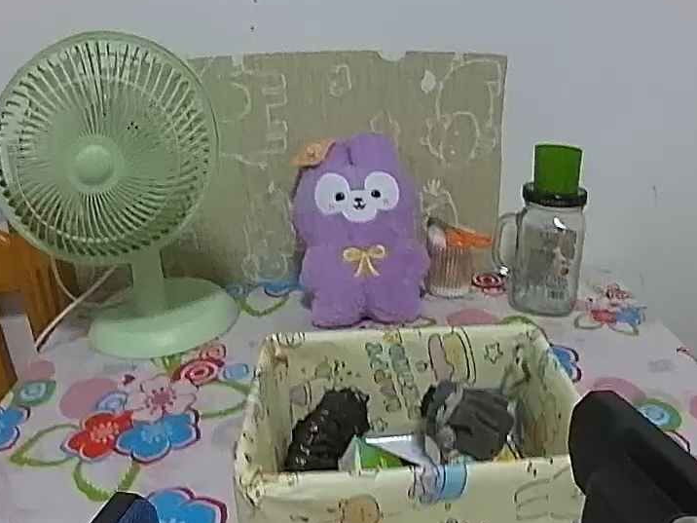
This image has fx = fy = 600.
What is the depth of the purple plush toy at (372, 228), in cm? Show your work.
Real span ≈ 12.5 cm
Edge pixels: (301, 237), (416, 223)
Span in the image = sqrt((416 - 301)^2 + (237 - 223)^2) = 116 px
Depth = focal length * real span / span in the image = 600 * 12.5 / 116 = 64.7 cm
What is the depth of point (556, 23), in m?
0.653
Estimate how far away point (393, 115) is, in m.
0.684
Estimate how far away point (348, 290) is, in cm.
61.9
